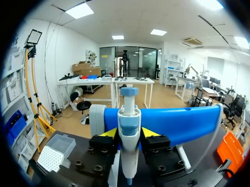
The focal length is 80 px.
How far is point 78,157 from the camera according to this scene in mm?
228

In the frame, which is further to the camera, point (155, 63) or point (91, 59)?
point (155, 63)

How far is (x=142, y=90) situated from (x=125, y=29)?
2.762 meters

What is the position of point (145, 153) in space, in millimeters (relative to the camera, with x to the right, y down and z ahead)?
(18, 60, 74)

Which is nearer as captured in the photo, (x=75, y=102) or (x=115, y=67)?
(x=75, y=102)

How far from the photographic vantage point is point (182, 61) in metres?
3.640

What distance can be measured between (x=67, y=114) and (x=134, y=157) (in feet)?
7.311

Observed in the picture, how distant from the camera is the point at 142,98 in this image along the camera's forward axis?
263.6 cm

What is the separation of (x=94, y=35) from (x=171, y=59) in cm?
417.5

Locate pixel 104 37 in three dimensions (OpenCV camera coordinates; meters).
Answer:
(-1.338, -3.211, 3.427)

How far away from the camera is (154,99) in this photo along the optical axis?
2580 millimetres

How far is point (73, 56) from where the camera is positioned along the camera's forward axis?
228.5 centimetres

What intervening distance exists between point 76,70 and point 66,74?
0.413 metres

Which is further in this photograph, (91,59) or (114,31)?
(91,59)

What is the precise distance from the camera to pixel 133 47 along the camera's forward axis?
4.807 m

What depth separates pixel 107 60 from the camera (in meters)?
5.143

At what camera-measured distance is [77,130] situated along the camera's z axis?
1.249m
